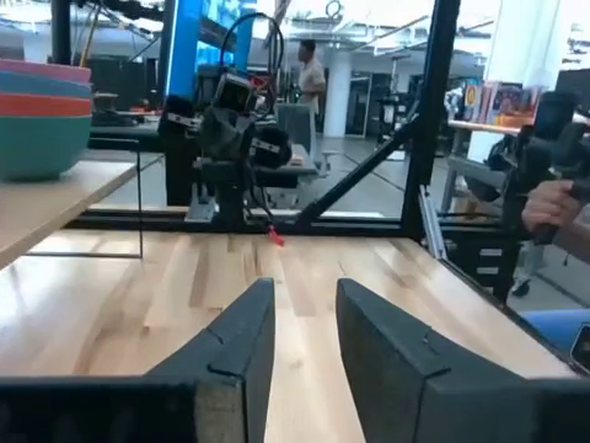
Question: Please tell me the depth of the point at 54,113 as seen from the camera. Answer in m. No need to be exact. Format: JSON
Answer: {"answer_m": 0.39}

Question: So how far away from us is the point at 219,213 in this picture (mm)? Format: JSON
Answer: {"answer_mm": 751}

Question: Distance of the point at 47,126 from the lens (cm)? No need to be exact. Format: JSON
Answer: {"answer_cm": 38}

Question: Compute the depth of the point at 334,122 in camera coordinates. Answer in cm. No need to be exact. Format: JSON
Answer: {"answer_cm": 467}

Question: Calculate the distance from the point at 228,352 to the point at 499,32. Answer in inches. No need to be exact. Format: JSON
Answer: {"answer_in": 155}

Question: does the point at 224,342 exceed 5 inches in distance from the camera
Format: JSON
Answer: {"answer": false}

